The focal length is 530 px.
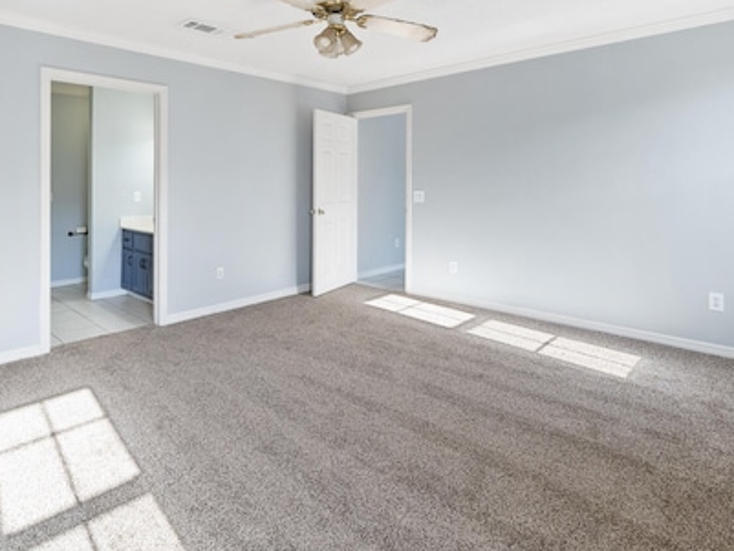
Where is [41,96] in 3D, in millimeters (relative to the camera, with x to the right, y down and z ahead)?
(-2400, -1306, 3866)

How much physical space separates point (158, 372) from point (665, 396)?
327 cm

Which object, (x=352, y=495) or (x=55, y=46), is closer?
(x=352, y=495)

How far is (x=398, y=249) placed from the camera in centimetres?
790

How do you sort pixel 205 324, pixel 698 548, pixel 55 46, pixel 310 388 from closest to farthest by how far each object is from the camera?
1. pixel 698 548
2. pixel 310 388
3. pixel 55 46
4. pixel 205 324

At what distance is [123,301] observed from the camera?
5.87m

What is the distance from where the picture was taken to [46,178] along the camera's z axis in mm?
3903

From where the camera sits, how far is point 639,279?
441 cm

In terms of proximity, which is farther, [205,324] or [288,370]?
[205,324]

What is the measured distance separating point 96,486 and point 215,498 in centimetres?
54

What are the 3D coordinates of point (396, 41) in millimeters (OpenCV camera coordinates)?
(230, -1925, 4550)

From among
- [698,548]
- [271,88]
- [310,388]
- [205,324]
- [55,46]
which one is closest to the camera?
[698,548]

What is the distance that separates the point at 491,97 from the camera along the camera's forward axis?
521 centimetres

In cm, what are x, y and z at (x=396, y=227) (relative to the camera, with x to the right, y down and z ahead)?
(41, -67, 783)

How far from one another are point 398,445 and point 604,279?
289cm

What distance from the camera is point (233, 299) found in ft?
17.9

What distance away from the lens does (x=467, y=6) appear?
378cm

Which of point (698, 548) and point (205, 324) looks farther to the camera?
point (205, 324)

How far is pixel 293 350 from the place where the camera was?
4059 mm

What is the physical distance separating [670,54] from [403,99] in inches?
102

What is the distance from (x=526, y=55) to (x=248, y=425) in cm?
407

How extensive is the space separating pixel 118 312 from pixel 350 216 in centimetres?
289

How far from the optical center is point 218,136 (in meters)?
5.15
